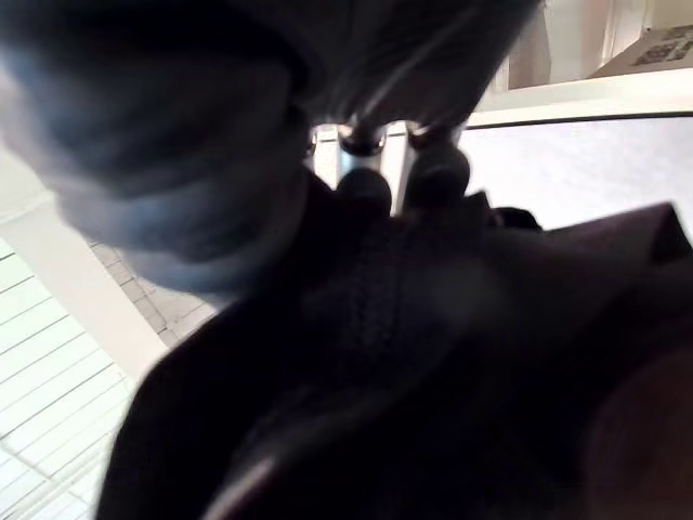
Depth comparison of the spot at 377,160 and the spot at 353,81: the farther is the spot at 377,160.
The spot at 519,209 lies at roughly 11 cm from the camera.
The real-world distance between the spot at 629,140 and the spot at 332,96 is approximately 58 cm.
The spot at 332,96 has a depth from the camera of 6 cm.
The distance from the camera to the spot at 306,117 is 6 cm.
